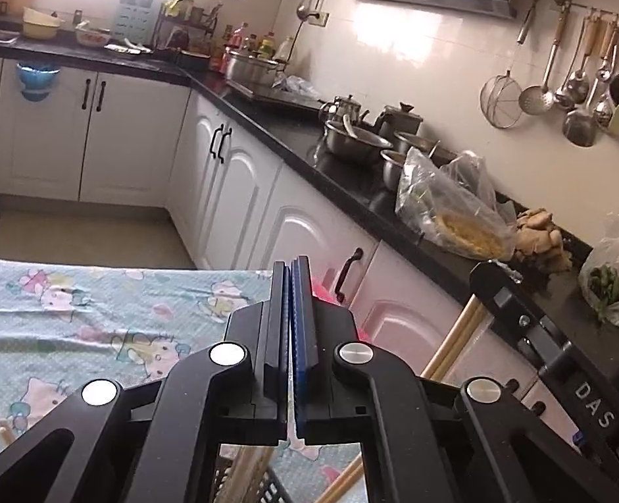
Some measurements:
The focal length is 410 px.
* **the spot at pixel (418, 180) depth:** 69.3 centimetres
* **the spot at pixel (467, 33) to the spot at pixel (358, 294) straight line:** 95.7 centimetres
* **camera depth of the spot at pixel (265, 64):** 153.9 centimetres
